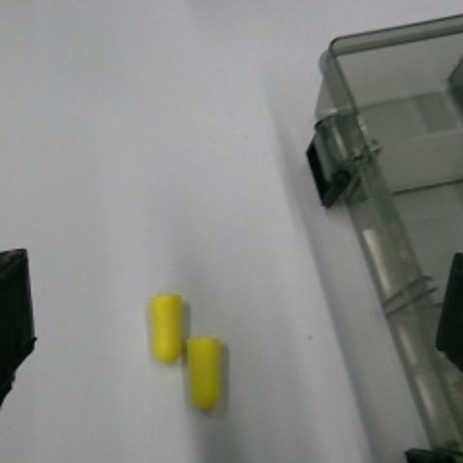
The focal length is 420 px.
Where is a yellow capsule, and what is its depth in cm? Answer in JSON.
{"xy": [203, 346], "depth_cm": 15.0}
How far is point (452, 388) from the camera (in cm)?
11.5
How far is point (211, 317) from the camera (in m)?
0.17
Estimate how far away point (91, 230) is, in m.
0.19
